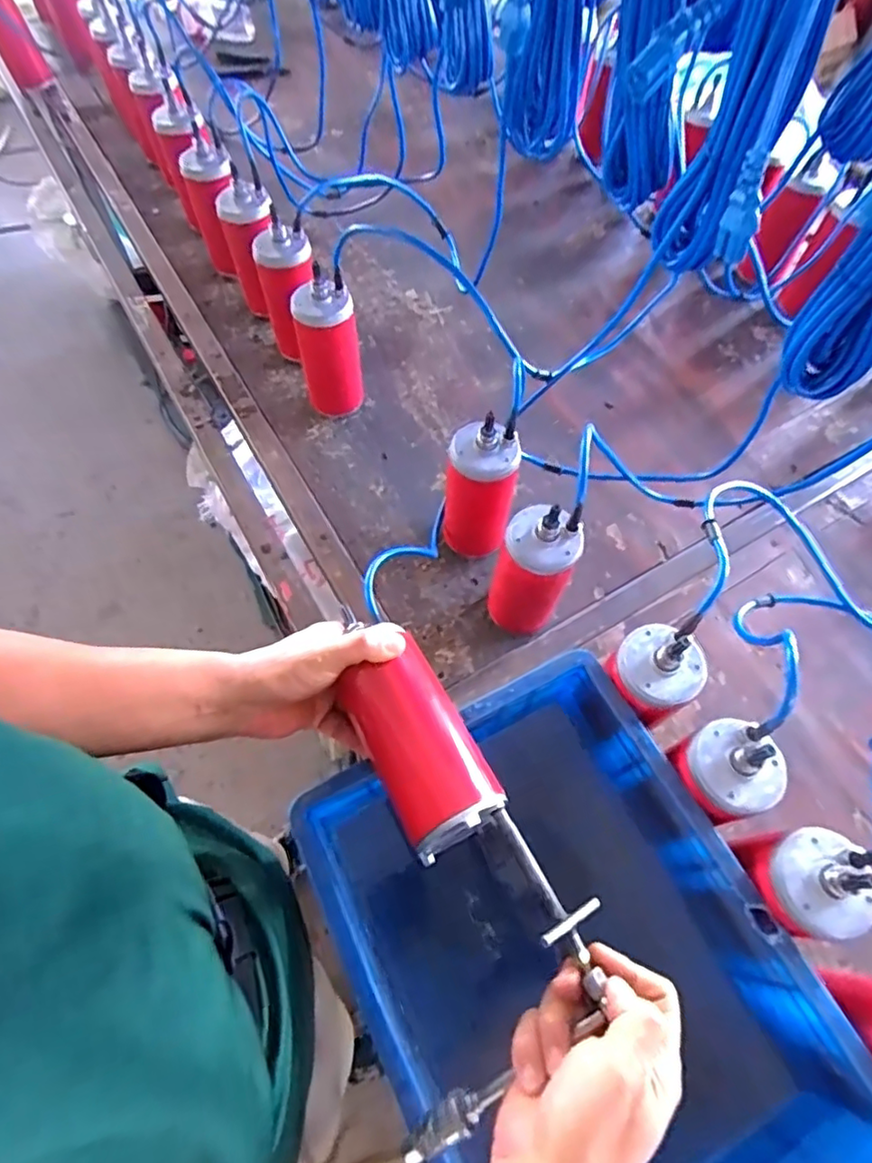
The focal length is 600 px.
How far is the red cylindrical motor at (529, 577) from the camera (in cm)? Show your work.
Edges: (556, 505), (513, 635)
Real size ≈ 14.6 cm
Apparent size = √((556 - 513)² + (635 - 505)²) = 137 px
Distance from the camera = focal length × real size / apparent size = 600 × 14.6 / 137 = 63.9 cm
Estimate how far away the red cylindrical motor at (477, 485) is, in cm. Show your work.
Edges: (489, 412), (475, 558)
Real size ≈ 16.8 cm
Apparent size = √((489 - 475)² + (558 - 412)²) = 147 px
Distance from the camera = focal length × real size / apparent size = 600 × 16.8 / 147 = 68.6 cm
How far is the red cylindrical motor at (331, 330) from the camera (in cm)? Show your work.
Edges: (315, 261), (344, 417)
Real size ≈ 21.1 cm
Apparent size = √((344 - 315)² + (417 - 261)²) = 159 px
Distance from the camera = focal length × real size / apparent size = 600 × 21.1 / 159 = 79.6 cm
